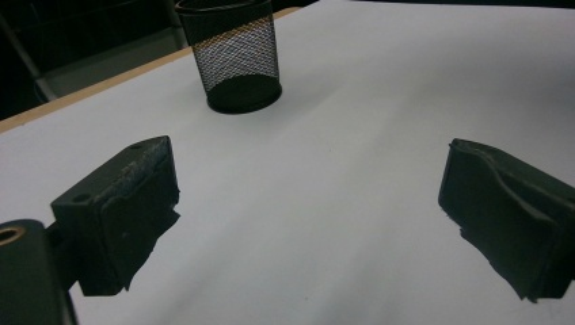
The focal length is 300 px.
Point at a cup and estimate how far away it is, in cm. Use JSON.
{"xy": [228, 25], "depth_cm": 24.7}
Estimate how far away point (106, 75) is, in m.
1.53
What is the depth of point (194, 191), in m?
0.22
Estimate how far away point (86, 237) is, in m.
0.07
